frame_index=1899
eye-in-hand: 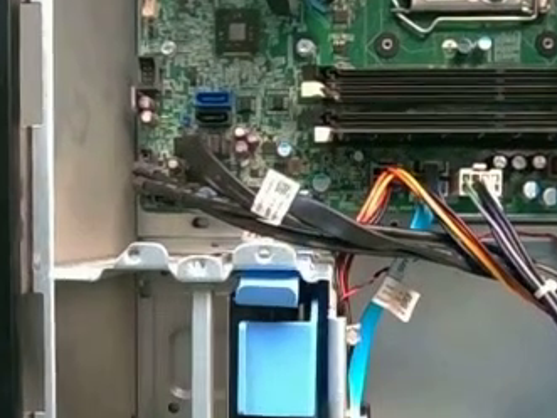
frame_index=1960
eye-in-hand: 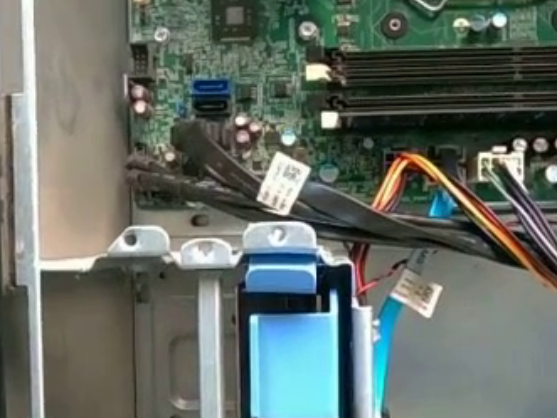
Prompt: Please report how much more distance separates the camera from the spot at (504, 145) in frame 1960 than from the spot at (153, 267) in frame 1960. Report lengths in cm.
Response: approximately 10.8 cm

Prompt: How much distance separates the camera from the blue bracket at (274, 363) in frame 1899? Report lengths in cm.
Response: approximately 18.1 cm

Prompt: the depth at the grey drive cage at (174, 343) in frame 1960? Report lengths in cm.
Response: approximately 31.6 cm

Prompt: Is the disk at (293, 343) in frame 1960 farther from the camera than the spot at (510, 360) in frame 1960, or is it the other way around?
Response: the spot at (510, 360) in frame 1960

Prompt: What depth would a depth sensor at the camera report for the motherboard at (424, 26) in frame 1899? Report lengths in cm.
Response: approximately 31.8 cm

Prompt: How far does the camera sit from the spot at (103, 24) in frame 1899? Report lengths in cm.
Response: approximately 28.6 cm

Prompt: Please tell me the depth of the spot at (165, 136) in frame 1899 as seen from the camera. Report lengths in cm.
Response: approximately 32.5 cm

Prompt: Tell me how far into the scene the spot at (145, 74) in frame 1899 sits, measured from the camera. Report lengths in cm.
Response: approximately 32.4 cm

